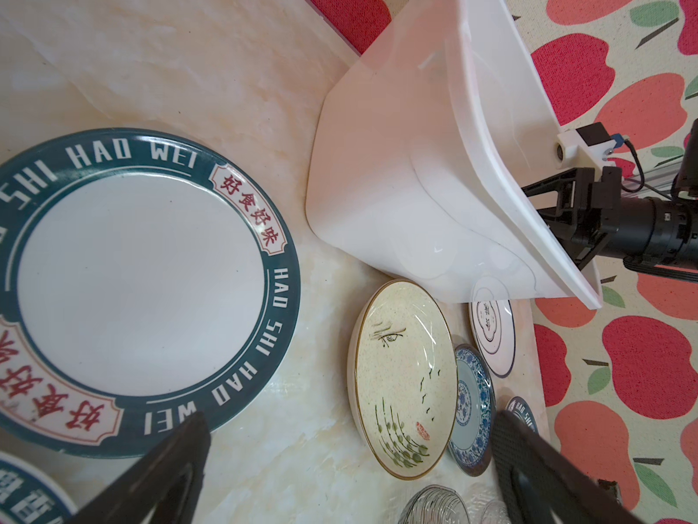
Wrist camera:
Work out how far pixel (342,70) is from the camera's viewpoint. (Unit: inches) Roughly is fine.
It's about 15 inches away.
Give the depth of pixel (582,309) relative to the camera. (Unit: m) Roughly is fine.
Looks like 0.70 metres.
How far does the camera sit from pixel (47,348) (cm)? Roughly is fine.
About 15 centimetres.
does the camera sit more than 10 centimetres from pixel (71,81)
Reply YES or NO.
YES
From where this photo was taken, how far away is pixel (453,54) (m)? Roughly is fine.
Estimated at 0.15 metres.
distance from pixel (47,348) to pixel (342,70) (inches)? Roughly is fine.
The distance is about 15 inches.
